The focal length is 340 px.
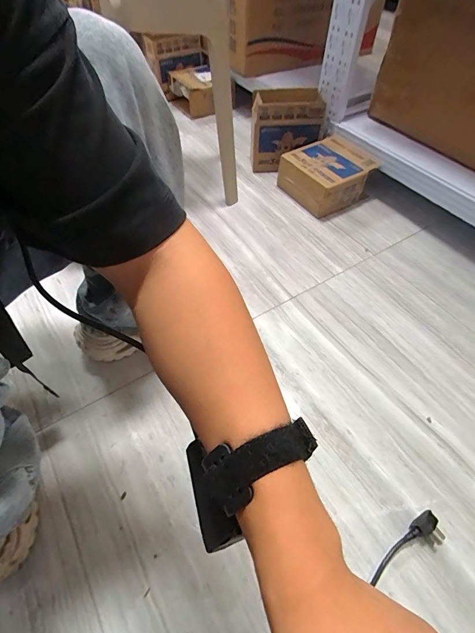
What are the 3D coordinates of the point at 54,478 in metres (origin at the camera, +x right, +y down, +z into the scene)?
(-0.285, 0.252, 0.533)

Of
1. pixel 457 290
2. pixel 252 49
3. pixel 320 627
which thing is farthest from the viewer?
pixel 252 49

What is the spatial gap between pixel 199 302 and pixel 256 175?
0.916m

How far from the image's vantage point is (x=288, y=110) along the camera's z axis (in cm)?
91.9

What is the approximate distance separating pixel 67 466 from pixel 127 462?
95mm

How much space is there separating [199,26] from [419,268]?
0.700m

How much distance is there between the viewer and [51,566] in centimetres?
46.6

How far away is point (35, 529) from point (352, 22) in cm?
122.7

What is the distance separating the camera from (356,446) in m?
0.564

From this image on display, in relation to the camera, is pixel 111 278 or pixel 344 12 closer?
pixel 111 278

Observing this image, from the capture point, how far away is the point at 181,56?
1295 millimetres

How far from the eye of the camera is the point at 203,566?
1.523 ft

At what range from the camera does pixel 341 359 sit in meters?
0.664

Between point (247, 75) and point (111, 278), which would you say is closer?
point (111, 278)

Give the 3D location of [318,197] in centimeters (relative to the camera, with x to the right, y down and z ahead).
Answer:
(20.9, -30.7, 88.3)

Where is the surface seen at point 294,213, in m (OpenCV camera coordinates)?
(0.156, -0.282, 0.938)

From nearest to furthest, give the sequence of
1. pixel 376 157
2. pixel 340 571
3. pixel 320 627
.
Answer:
pixel 320 627, pixel 340 571, pixel 376 157

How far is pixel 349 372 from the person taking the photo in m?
0.648

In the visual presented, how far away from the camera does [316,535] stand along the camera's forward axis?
0.179 m

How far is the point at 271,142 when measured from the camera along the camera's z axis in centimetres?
99.6

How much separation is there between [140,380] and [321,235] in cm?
57.3

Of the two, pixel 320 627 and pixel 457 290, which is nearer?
pixel 320 627

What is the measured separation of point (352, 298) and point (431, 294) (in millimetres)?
182
